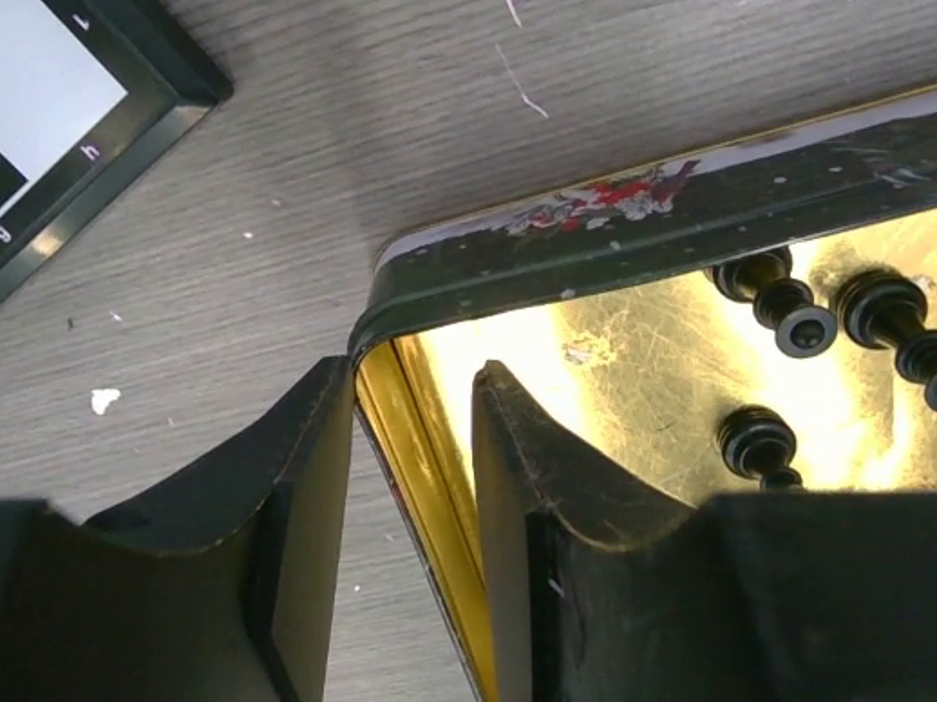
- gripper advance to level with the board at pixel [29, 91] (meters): 0.058
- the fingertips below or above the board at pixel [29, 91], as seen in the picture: below
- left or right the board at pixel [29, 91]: left
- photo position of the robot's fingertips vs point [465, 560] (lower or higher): higher
